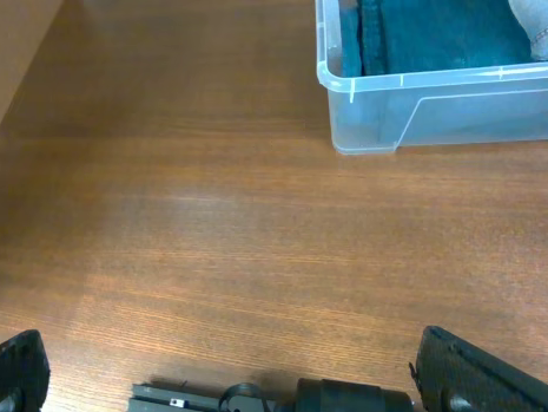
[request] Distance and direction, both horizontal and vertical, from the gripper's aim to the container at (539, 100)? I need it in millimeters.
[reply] Right: 277 mm, up: 12 mm
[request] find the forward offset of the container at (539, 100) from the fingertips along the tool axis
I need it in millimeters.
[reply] 286 mm
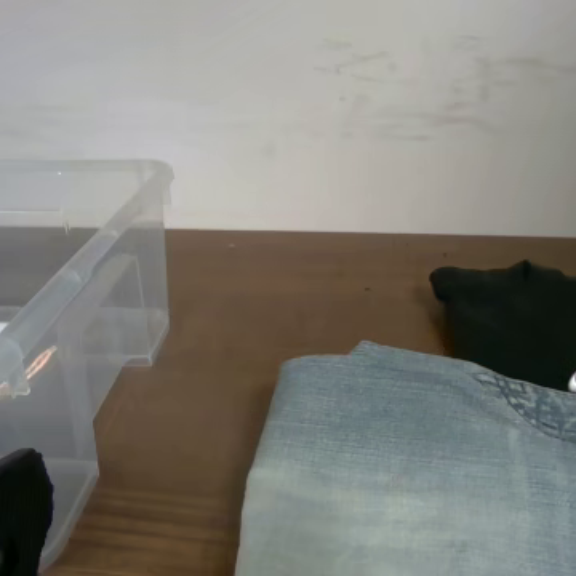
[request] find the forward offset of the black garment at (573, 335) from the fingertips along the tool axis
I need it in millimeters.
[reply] 263 mm
